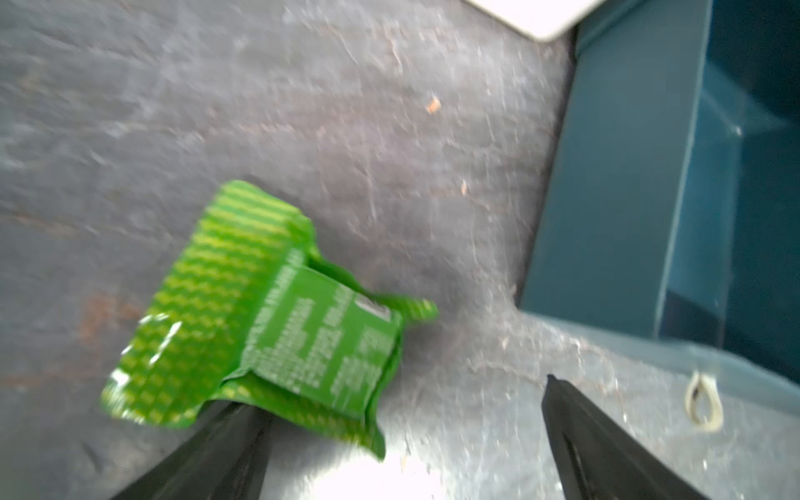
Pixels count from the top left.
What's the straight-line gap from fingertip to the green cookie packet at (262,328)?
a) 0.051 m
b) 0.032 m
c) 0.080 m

a)

